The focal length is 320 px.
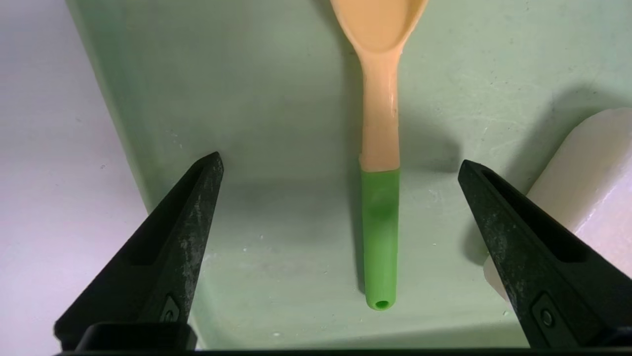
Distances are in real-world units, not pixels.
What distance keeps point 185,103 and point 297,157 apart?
1.60 inches

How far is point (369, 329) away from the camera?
0.517ft

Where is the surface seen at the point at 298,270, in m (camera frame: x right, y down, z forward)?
(-0.007, 0.039, 0.138)

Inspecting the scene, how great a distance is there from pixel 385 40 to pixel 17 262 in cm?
16.9

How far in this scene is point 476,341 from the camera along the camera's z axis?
0.17m

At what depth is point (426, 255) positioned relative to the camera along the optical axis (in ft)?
0.45

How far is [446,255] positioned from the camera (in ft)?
0.45

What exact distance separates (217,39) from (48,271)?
12.5cm

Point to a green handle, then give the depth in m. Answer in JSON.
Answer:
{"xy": [379, 198], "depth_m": 0.112}

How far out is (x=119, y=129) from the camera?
0.353 ft

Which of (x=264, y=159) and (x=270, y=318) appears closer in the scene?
(x=264, y=159)

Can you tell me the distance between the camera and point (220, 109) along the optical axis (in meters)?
0.10

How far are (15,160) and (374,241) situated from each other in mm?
133

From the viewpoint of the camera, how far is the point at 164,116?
10.4 centimetres

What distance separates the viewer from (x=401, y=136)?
0.361 feet

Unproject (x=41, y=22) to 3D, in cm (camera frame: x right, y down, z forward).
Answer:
(-8.0, -4.6, 9.2)

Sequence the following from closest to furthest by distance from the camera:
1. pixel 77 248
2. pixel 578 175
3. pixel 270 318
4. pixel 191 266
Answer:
pixel 191 266, pixel 578 175, pixel 77 248, pixel 270 318

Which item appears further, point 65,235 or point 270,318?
point 270,318

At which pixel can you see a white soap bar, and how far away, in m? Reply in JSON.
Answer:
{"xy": [582, 163], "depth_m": 0.109}
